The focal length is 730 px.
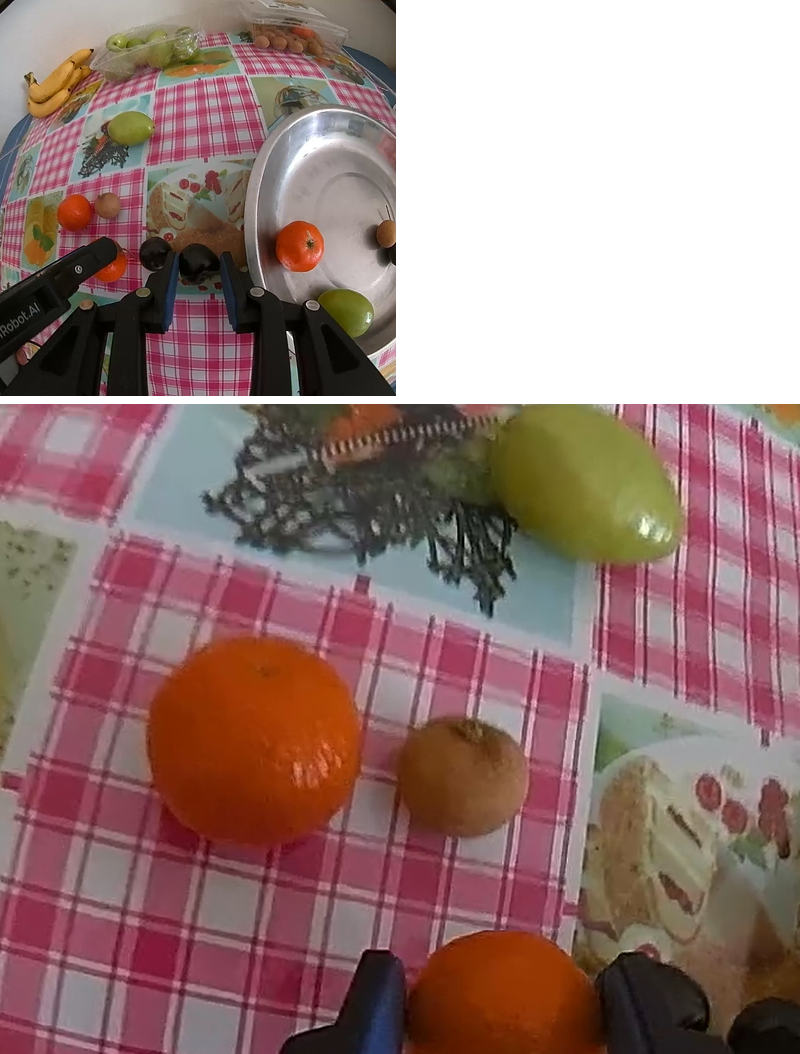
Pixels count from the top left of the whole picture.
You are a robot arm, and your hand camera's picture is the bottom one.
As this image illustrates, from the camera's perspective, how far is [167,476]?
0.549 feet

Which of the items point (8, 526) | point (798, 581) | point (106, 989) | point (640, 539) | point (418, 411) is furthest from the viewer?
point (798, 581)

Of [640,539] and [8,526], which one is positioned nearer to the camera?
[8,526]

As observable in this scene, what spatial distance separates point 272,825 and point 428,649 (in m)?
0.07

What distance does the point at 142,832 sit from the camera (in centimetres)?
14.4

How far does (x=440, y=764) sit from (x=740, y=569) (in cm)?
13.9

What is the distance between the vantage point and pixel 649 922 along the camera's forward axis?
0.17m

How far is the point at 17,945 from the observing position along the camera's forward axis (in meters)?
0.13

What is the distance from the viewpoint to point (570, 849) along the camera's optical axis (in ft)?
0.56

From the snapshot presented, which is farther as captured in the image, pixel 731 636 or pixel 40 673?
pixel 731 636

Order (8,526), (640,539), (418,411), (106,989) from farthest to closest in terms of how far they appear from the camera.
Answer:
(418,411) → (640,539) → (8,526) → (106,989)

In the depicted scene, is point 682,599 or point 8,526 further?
point 682,599

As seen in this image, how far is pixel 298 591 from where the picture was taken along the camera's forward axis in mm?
169

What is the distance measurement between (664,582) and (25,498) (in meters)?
0.18

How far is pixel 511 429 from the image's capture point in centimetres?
16.9

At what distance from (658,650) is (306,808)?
117 millimetres

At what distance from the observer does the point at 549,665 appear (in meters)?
0.18

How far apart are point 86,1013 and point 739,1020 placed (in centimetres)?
14.1

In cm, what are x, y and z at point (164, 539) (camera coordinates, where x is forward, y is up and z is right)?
(16.3, 4.4, -5.6)

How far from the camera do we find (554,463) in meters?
0.16

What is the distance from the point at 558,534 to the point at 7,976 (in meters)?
0.16

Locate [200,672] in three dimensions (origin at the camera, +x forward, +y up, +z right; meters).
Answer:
(0.127, 0.010, -0.036)

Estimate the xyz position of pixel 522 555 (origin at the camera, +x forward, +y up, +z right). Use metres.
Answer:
(0.191, 0.047, 0.032)
